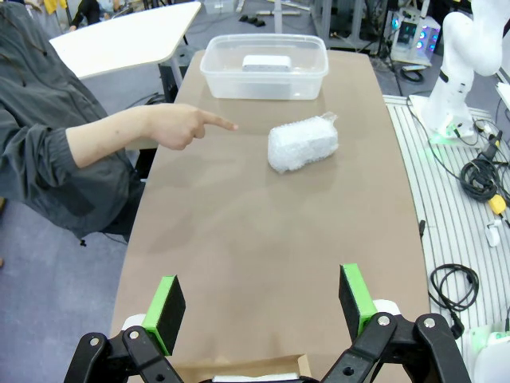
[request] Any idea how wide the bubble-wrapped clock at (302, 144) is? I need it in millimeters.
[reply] It's about 91 mm across.
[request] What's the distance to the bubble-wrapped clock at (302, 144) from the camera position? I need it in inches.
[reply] That's 23 in.
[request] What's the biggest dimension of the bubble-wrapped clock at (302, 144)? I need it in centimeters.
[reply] Estimated 15 cm.
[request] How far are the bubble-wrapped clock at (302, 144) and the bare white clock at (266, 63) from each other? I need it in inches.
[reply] Close to 12 in.
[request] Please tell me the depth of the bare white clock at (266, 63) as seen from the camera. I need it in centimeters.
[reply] Somewhere near 73 cm.
